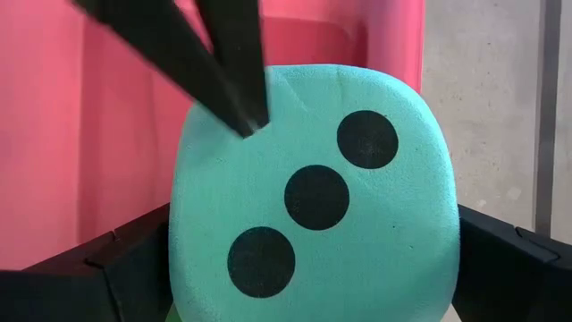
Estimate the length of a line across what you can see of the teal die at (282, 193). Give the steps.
True size ≈ 7.3 cm
Opposite edges: (172, 193), (455, 193)
Size in the image = 455 − 172 = 283 px
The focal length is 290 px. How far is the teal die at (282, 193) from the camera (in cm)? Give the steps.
Depth = focal length × true size / size in the image = 290 × 7.3 / 283 = 7.5 cm
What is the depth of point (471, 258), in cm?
7.8
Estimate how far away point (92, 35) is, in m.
0.175
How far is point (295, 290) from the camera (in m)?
0.071
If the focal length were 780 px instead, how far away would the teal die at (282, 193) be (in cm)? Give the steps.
Depth = focal length × true size / size in the image = 780 × 7.3 / 283 = 20.1 cm
